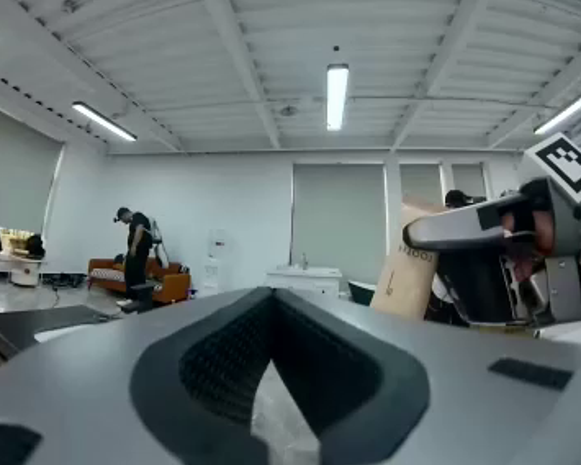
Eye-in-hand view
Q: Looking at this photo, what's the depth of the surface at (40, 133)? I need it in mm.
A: About 1971 millimeters.
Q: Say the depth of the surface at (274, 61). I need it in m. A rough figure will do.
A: Approximately 1.43 meters.
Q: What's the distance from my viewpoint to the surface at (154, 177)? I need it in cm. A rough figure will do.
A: Roughly 294 centimeters.
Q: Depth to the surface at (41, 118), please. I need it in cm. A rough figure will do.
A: The camera is 187 centimeters from the surface at (41, 118).
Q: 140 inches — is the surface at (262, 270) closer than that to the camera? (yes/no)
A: yes
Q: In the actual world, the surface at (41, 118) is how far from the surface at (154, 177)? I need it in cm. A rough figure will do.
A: Looks like 161 centimeters.
